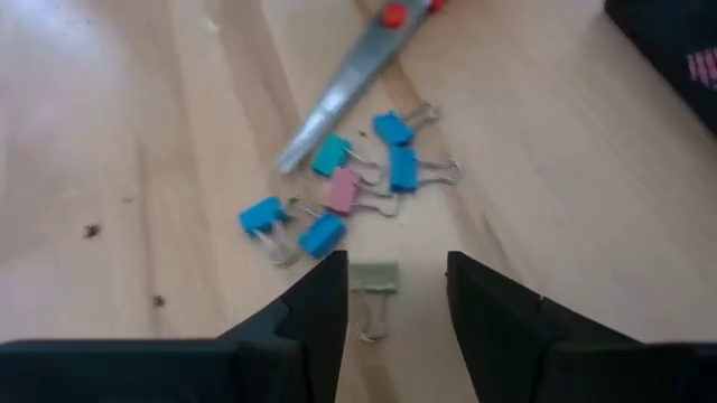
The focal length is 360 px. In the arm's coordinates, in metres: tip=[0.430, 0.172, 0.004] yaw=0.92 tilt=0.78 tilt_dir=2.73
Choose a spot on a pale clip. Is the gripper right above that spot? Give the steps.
Pale clip: at (373, 279)
Spot straight below the gripper: (399, 270)
Offset right in the image ≈ -0.008 m
Offset up in the image ≈ -0.002 m
Image right, in the arm's axes = (cos(yaw), sin(yaw)) = (cos(0.92), sin(0.92)) = (0.606, 0.796)
Image up, in the arm's axes = (-sin(yaw), cos(yaw)) = (-0.796, 0.606)
Move = offset right * image right + offset up * image up = -0.008 * (0.606, 0.796) + (-0.002) * (-0.796, 0.606) = (-0.003, -0.008) m
Goal = tip + move = (0.430, 0.172) + (-0.003, -0.008) = (0.427, 0.164) m
Distance to move = sqrt((-0.003)^2 + (-0.008)^2) = 0.009 m
Lined up (within 0.02 m)? 0.009 < 0.02, so yes
